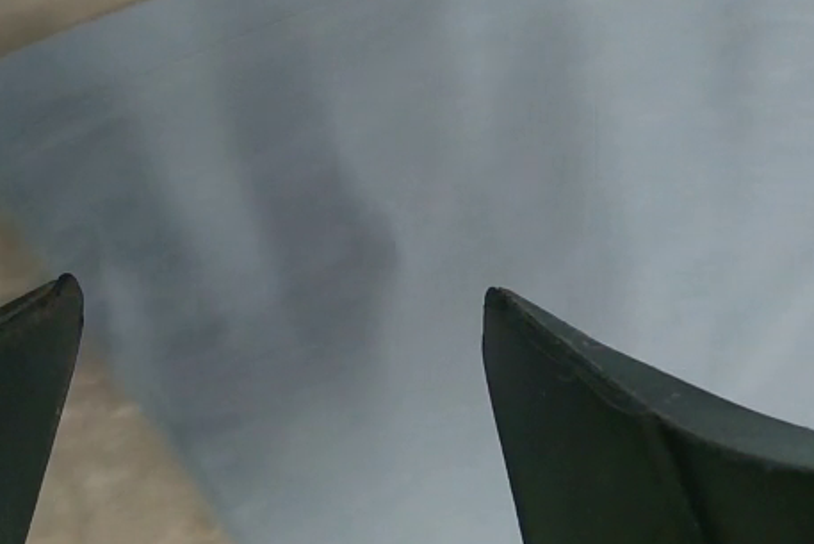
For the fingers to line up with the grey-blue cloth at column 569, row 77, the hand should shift 7.6 cm to the right.
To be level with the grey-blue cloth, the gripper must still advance 6.8 cm.
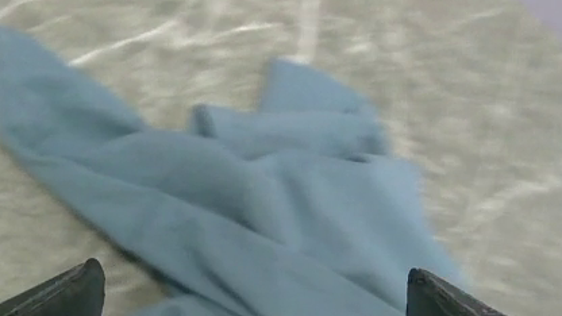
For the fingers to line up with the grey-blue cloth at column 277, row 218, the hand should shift 0.7 cm to the right.
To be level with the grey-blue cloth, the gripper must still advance 11.3 cm.
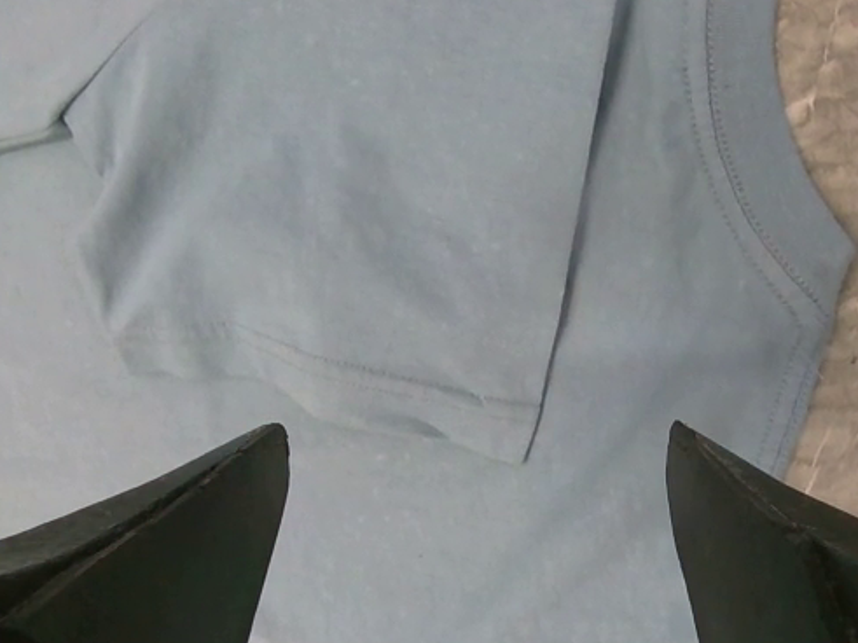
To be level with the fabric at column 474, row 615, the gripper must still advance 1.8 cm.
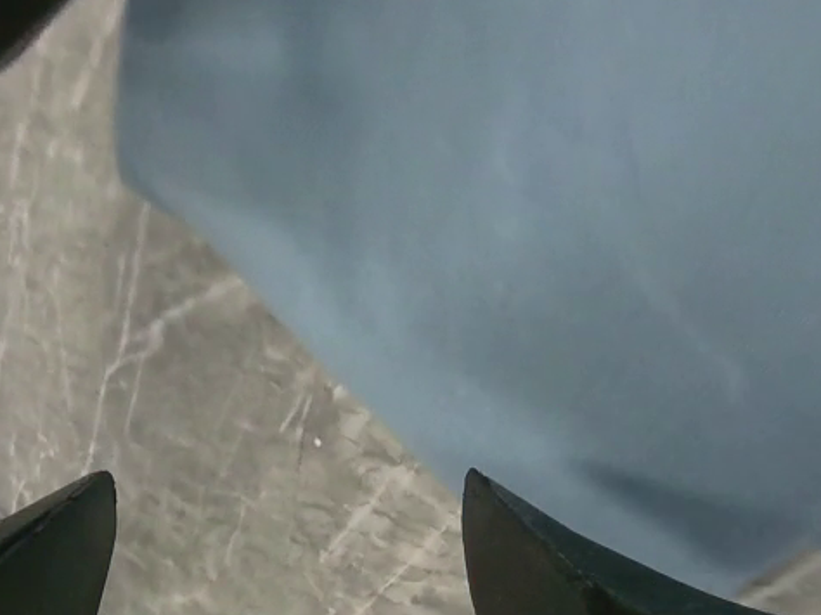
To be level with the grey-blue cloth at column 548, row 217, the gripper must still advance 9.0 cm.
